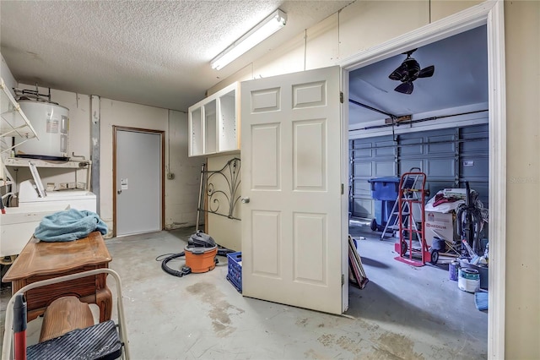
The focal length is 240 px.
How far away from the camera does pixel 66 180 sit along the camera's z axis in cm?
415

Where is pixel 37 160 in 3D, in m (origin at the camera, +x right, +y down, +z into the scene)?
(-3.26, -0.28, 3.34)

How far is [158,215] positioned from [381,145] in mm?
5719

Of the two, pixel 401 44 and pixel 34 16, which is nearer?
pixel 401 44

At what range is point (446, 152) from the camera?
525cm

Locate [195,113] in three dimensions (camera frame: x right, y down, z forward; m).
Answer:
(-1.25, -1.11, 3.97)

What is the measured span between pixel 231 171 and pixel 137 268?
71.7 inches

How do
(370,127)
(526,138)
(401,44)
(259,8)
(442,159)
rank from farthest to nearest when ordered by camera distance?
(370,127), (442,159), (259,8), (401,44), (526,138)

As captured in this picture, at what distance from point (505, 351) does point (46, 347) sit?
7.52ft

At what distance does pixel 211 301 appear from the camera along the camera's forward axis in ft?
7.57

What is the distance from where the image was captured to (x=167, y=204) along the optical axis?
17.3 ft

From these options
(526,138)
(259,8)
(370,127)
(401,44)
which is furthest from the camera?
(370,127)

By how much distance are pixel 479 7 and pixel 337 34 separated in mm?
1022

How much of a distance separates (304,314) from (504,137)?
1.91m

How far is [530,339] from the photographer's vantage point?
1311 mm

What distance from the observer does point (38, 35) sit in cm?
250

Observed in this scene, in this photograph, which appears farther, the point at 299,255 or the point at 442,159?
the point at 442,159

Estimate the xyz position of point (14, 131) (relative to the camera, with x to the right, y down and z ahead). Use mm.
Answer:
(-2417, -459, 2254)

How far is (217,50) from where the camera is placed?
9.39 feet

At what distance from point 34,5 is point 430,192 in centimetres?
686

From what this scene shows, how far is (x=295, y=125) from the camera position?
7.14 feet

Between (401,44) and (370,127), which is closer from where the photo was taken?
(401,44)

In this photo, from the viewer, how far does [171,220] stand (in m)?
5.33
